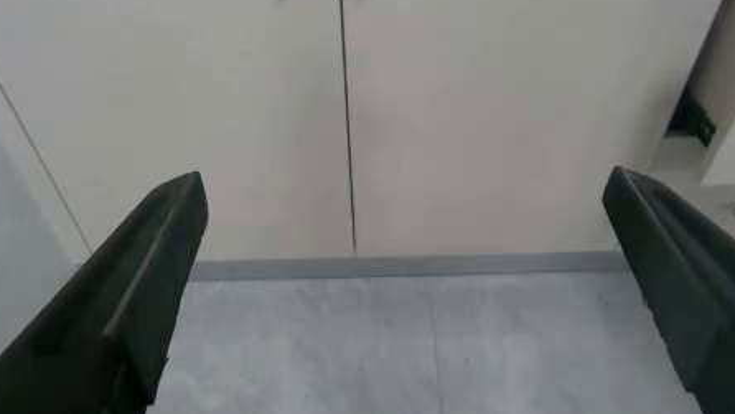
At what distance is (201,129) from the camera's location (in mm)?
681

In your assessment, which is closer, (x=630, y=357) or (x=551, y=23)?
(x=551, y=23)

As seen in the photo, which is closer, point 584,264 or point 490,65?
point 490,65

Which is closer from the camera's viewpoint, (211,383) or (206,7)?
(206,7)

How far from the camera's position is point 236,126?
2.225ft

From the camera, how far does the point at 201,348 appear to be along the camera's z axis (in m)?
0.89

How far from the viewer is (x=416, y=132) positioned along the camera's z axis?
69.2cm

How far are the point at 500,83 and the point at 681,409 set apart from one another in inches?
22.23

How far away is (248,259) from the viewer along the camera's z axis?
857 mm

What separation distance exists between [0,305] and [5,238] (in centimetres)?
8.8

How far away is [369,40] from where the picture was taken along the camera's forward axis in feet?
1.97

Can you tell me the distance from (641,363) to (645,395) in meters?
0.05

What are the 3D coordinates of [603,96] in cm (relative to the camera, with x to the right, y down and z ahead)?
(29.3, -13.7, 65.7)

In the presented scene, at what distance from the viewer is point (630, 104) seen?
26.28 inches

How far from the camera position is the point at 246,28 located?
23.14 inches

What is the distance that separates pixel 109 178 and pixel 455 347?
0.59 metres

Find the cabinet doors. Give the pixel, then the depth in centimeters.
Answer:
(503, 75), 63.5 centimeters

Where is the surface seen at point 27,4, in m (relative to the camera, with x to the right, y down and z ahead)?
(-0.364, -0.217, 0.563)

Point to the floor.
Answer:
(388,355)
